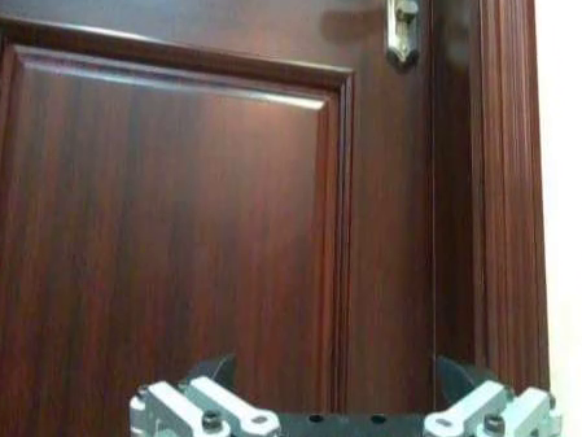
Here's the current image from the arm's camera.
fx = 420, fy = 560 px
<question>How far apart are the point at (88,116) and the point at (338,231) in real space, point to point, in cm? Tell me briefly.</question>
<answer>31.8 cm</answer>
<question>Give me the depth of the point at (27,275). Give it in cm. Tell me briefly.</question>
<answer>That's 48.6 cm.</answer>
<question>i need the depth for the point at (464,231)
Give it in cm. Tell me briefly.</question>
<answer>48.1 cm, roughly.</answer>
